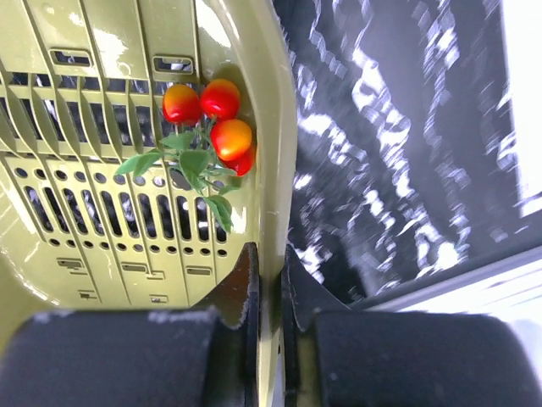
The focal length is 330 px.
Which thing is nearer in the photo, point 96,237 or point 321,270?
point 96,237

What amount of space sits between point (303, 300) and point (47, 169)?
0.283 meters

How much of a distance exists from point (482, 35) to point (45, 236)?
17.15 inches

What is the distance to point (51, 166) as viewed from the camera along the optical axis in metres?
0.278

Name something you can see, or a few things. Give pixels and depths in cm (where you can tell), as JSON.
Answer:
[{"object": "basket", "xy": [262, 128]}, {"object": "tomatoes", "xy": [212, 128], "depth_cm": 24.1}]

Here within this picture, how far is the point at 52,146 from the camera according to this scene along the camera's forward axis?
0.881 ft

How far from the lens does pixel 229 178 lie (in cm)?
27.1

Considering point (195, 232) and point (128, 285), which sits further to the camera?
point (128, 285)

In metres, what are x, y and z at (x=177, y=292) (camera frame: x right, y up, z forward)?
(-0.097, -0.086, 0.330)

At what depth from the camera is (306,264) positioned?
1.274 feet

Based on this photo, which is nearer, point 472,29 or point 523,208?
point 472,29

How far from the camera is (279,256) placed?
0.390 ft

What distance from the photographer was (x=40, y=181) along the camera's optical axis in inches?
11.21

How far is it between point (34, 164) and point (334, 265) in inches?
12.40

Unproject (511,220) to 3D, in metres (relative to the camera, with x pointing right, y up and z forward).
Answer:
(0.273, -0.016, 0.377)

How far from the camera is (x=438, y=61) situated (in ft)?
0.948

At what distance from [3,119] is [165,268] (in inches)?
7.01

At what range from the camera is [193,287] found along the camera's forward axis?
1.067 feet
